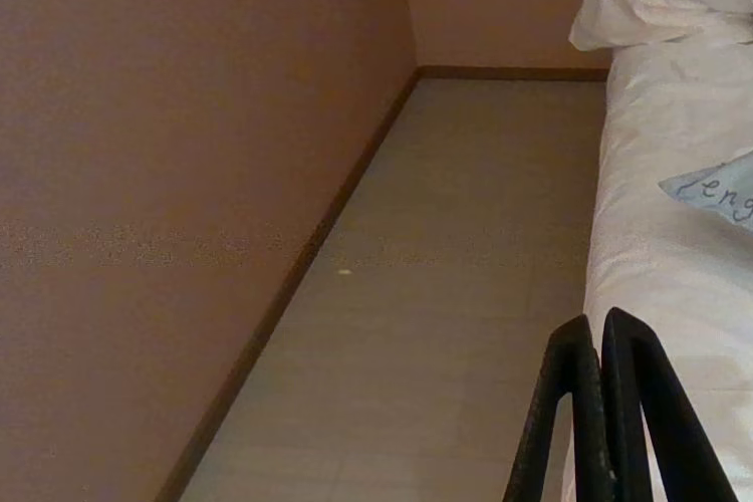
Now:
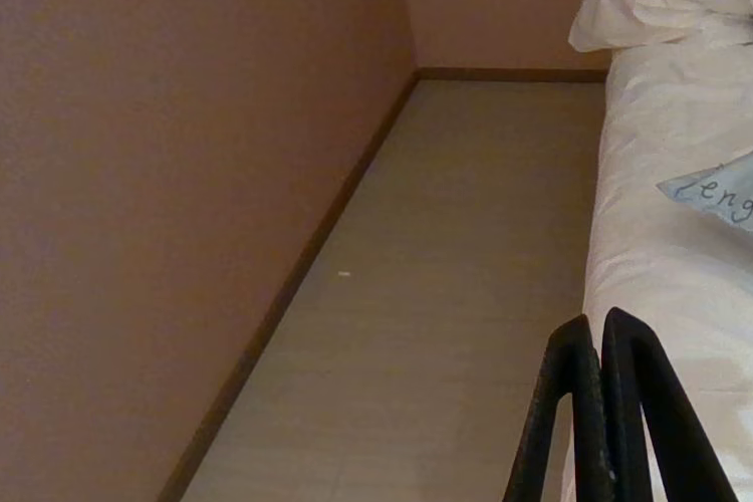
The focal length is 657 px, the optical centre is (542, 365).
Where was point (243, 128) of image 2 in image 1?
[243, 125]
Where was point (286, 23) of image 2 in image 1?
[287, 21]
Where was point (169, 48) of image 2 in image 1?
[169, 45]
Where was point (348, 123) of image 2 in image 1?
[349, 122]
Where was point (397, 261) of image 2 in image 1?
[397, 260]
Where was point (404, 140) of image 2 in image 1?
[404, 138]
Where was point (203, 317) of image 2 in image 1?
[203, 315]
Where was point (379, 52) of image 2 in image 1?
[379, 51]
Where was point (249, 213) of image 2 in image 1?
[249, 211]
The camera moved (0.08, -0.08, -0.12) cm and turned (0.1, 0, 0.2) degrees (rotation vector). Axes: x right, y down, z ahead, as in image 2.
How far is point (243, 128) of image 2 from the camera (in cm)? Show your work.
Match in image 1: (243, 125)
Lens distortion: small
Without the rotation = (243, 125) rotated by (-0.1, 0, -0.2) degrees = (242, 127)
Disparity in x = 242 − 243 = -1 px, too small to triangulate
Depth by eye ≈ 127.3 cm
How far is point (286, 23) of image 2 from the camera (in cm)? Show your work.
Match in image 1: (287, 21)
Lens distortion: small
Without the rotation = (287, 21) rotated by (-0.1, 0, -0.2) degrees = (286, 23)
Disparity in x = 286 − 286 = 0 px, too small to triangulate
Depth by eye ≈ 141.0 cm
